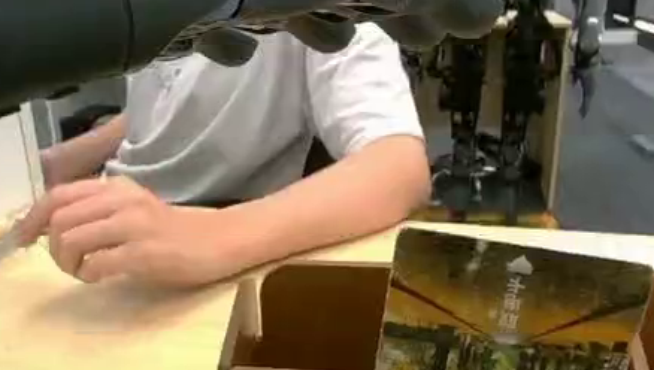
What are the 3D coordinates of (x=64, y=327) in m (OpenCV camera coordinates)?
(-0.166, 0.090, 0.405)

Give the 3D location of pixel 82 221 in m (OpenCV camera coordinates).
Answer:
(-0.153, 0.023, 0.404)

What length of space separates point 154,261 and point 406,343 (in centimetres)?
30.0

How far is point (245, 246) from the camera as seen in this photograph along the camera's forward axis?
46.0 centimetres

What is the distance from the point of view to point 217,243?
1.462 feet

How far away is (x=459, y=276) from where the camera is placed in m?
0.136

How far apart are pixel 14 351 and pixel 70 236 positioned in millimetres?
74

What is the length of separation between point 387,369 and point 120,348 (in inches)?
10.84

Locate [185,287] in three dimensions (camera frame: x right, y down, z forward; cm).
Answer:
(-9.9, 7.2, 45.2)

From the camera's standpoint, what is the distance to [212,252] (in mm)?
442

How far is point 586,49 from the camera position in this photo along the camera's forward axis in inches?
75.55

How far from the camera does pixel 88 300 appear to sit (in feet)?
1.435

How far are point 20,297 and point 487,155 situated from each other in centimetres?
211.3

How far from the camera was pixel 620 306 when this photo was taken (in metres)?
0.133

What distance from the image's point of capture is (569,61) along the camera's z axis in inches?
80.54

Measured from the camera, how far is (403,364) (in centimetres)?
14.5

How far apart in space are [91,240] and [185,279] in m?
0.067
